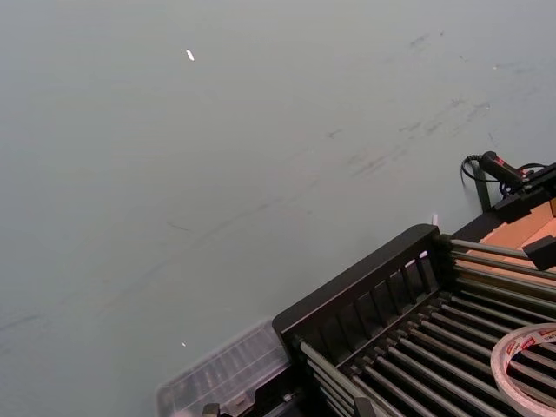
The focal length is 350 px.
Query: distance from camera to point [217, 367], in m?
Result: 0.432 m.
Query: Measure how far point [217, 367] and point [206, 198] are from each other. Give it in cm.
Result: 21.4 cm.
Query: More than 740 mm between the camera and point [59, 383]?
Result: Nope.
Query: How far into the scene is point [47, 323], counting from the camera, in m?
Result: 0.385 m.
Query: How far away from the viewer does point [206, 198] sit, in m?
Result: 0.407 m.
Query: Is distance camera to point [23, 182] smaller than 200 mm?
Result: Nope.
